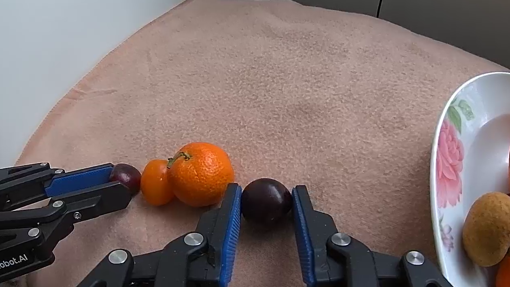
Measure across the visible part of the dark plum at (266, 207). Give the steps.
True size: about 2.4 cm
Edge pixels: (266, 178), (266, 226)
Size in the image = 226 - 178 = 48 px
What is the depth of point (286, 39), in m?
0.219
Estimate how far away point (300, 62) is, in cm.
19.4
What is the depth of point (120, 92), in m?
0.232
